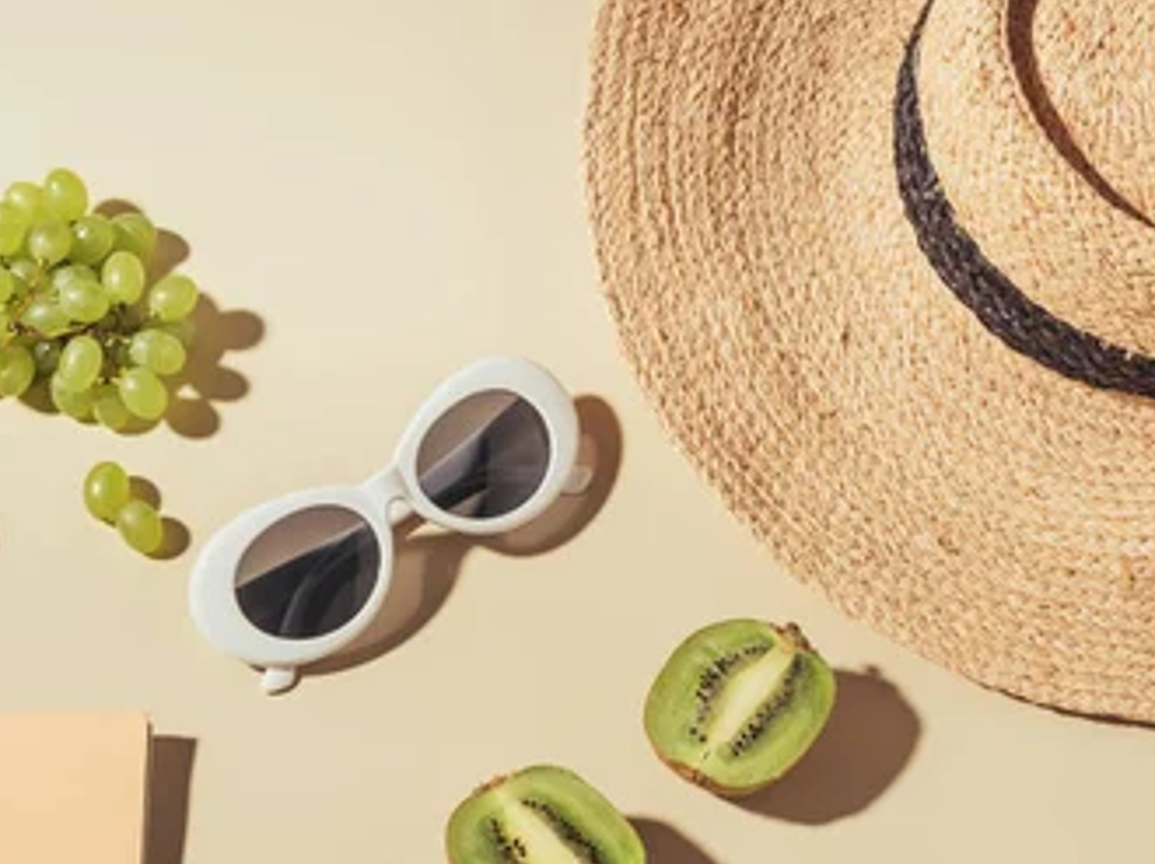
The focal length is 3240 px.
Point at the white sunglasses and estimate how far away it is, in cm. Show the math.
Location: (351, 529)
Edges: (208, 638), (568, 397)
Apparent size = √((568 − 208)² + (638 − 397)²) = 433 px
Actual size ≈ 14.5 cm
Distance from the camera = focal length × actual size ÷ apparent size = 3240 × 14.5 ÷ 433 = 108.5 cm
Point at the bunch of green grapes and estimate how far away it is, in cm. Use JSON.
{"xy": [57, 306], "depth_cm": 109.0}
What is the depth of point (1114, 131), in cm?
98.8
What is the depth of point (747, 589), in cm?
109.7
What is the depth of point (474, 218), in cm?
114.1
